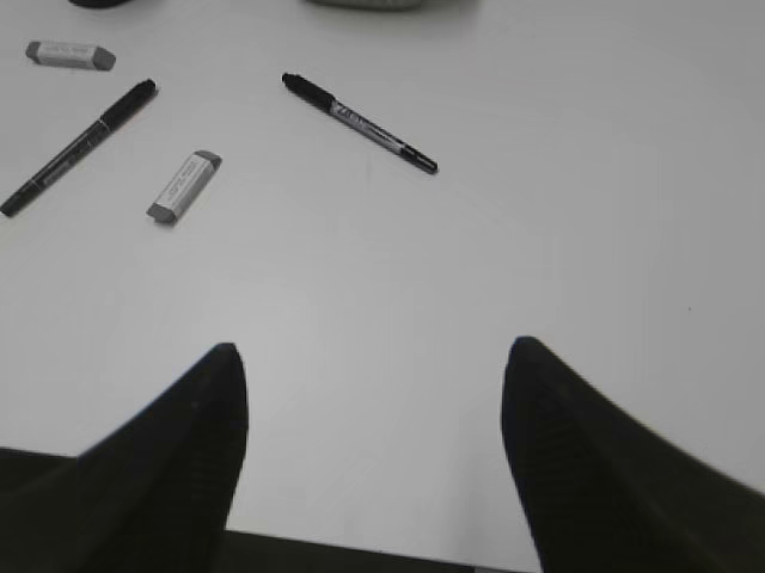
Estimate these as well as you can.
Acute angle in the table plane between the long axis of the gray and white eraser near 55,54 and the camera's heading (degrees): 82 deg
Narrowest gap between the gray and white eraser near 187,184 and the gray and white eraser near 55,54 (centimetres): 11.7 centimeters
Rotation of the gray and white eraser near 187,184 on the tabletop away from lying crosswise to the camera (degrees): 63 deg
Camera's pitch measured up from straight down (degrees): 25 deg
